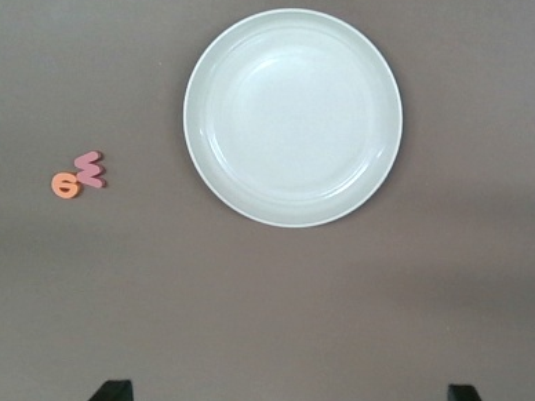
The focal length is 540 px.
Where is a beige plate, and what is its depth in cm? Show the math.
Pixel: (291, 117)
Endpoints: (215, 39), (372, 196)
Span in the image = √((372 − 215)² + (196 − 39)²) = 222 px
True span ≈ 20.0 cm
Depth = focal length × true span ÷ span in the image = 540 × 20.0 ÷ 222 = 48.6 cm
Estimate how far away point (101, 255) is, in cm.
54.2
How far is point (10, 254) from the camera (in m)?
0.541
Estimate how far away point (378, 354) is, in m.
0.569
